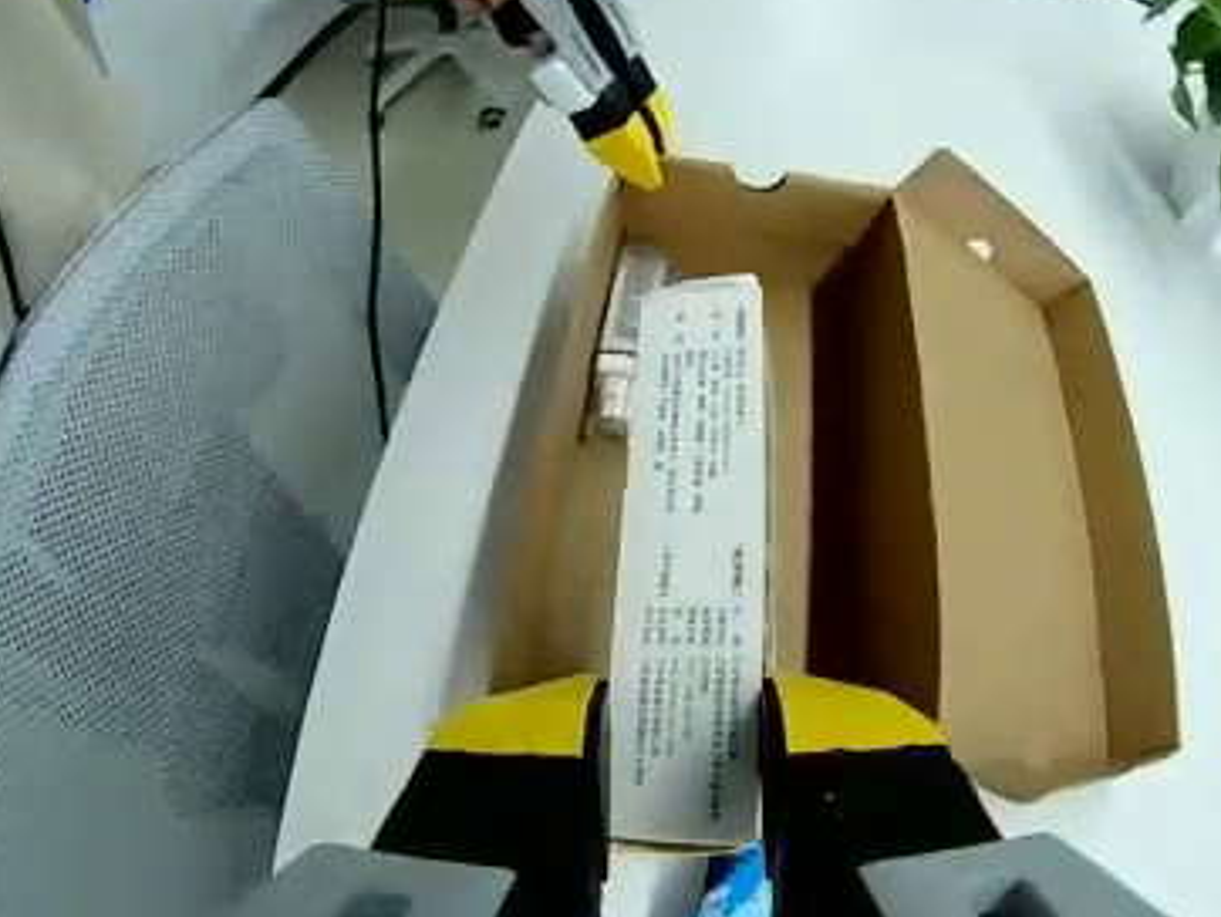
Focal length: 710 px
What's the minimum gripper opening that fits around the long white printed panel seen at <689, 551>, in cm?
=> Maybe 2.7 centimeters.
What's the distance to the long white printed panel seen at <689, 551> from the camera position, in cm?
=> 12.5 centimeters from the camera.
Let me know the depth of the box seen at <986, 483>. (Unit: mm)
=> Somewhere near 294 millimeters.
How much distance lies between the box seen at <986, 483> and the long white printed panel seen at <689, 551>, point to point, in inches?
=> Estimated: 8.5 inches.
